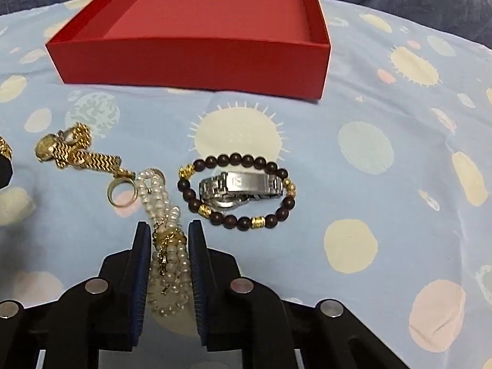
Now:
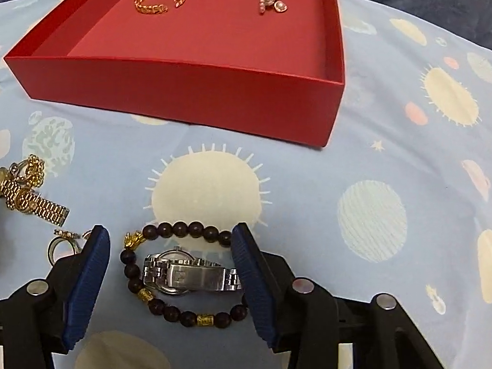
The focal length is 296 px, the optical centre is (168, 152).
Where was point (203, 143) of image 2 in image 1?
[228, 102]
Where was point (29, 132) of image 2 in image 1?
[71, 107]
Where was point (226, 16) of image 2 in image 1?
[227, 17]
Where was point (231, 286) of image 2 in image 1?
[274, 190]
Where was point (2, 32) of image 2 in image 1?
[16, 36]
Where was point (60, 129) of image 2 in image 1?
[103, 100]
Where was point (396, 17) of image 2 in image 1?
[365, 13]
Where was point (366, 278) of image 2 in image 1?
[370, 184]
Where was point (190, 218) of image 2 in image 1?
[230, 150]
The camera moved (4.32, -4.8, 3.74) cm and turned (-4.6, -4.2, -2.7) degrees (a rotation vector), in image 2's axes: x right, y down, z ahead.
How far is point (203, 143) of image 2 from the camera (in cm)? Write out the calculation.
In image 1: (228, 102)
Lens distortion: small
With the camera's turn undone = (228, 102) rotated by (4.6, 4.2, 2.7) degrees = (255, 80)
Disparity in y = 80 - 143 = -63 px
Pixels from centre = 80 - 152 = -72 px
Depth = (focal length * move down - pixels from centre * move ahead) / disparity = (296 * (-4.8) - (-72) * 3.74) / (-63) = (-1420.8 - (-269.28)) / (-63) = -1151.52 / (-63) = 18.3 cm
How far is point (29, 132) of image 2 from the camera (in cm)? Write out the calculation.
In image 1: (71, 107)
Lens distortion: too large to triangulate
Estimated depth ~ 21.5 cm
